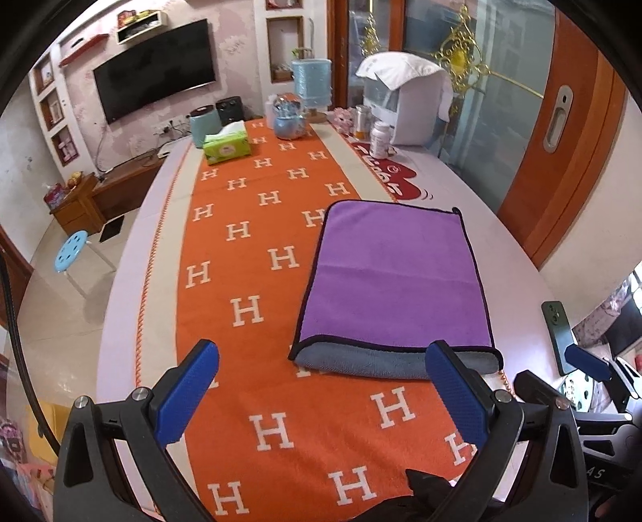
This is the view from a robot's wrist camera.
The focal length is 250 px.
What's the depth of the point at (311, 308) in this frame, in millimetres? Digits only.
342
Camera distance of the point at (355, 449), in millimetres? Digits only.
231
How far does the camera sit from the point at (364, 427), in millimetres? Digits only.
249
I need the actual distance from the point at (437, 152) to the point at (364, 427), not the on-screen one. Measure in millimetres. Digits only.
800
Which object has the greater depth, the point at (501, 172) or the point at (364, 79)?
point at (364, 79)
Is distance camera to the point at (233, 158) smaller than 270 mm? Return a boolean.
false
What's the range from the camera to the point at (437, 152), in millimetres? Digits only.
684
